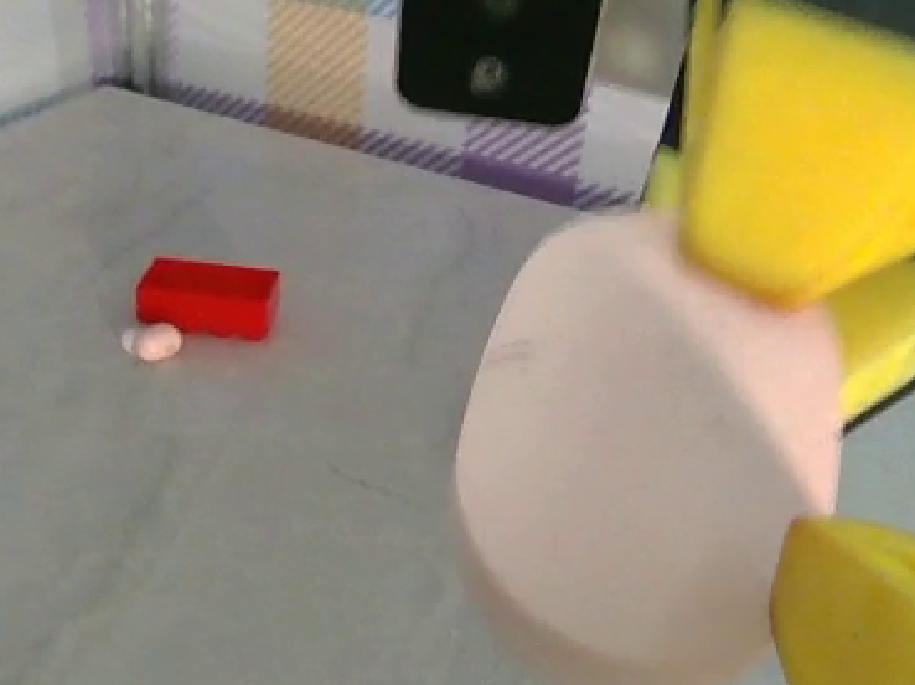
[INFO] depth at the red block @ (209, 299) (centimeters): 45.6
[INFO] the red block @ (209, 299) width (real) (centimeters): 3.5
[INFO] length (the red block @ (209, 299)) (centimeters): 6.6
